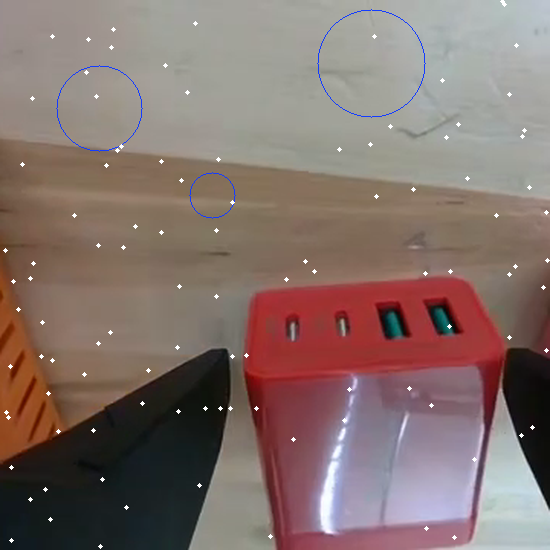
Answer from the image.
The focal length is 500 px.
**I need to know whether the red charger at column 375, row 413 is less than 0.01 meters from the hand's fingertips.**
nope

